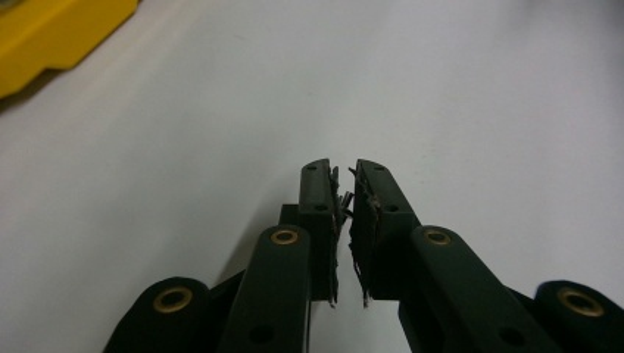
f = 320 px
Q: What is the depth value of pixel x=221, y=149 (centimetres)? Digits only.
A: 13.4
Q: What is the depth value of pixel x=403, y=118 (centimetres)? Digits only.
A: 15.3
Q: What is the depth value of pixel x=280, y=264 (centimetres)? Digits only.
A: 6.3
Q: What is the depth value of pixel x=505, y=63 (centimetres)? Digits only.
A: 18.1
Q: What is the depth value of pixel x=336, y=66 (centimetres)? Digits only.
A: 16.5
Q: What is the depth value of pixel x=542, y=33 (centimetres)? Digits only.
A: 19.9
